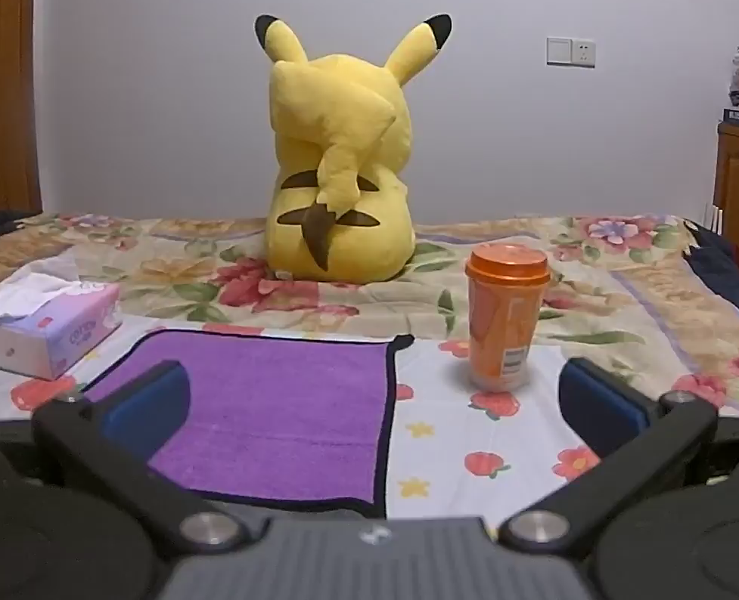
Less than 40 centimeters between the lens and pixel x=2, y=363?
No.
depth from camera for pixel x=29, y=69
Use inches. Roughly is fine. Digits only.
68
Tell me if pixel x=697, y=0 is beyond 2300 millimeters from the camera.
No.
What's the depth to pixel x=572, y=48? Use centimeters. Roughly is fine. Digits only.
165
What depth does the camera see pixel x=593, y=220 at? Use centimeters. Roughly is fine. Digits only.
114
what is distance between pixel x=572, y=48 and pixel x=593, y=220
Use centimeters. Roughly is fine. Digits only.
86
